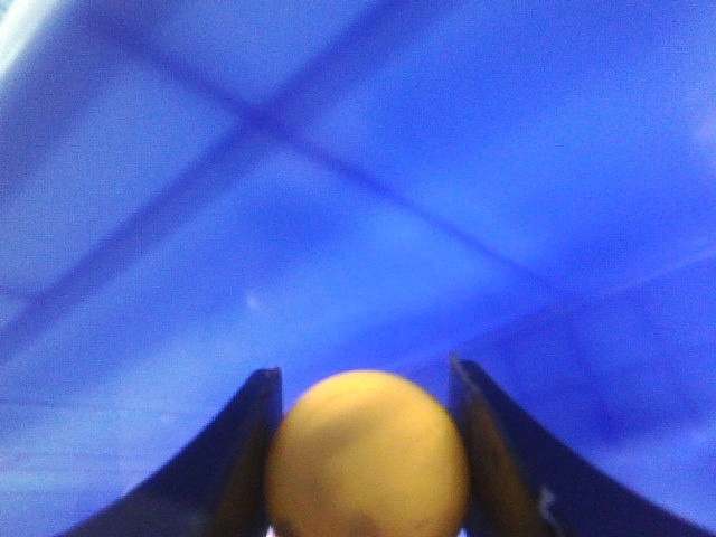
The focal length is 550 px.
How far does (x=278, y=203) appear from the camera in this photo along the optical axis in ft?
0.344

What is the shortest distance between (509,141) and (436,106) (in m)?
0.018

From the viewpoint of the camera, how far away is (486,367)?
0.185 m

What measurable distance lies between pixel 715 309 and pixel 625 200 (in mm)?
51

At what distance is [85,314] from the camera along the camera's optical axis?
0.132m

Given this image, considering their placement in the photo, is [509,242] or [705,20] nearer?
[705,20]

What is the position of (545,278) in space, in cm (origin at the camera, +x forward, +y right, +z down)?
(15.2, 5.2, 0.6)

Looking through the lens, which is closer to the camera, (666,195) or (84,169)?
(84,169)

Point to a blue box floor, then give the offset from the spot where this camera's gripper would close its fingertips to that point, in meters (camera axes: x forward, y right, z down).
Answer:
[337, 201], offset (-0.009, -0.006, -0.042)

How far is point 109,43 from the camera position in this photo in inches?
2.84

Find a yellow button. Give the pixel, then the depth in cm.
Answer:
(368,453), 9.4 cm

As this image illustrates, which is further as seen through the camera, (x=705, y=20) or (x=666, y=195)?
(x=666, y=195)

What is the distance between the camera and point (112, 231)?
4.15 inches

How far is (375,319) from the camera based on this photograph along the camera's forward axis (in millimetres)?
160

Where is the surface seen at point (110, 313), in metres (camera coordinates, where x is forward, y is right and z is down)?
(0.134, -0.059, 0.014)

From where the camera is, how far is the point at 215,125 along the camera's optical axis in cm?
8.6

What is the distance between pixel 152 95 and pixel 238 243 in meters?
0.041

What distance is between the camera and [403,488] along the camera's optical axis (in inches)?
3.60

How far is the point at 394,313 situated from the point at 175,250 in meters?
0.069
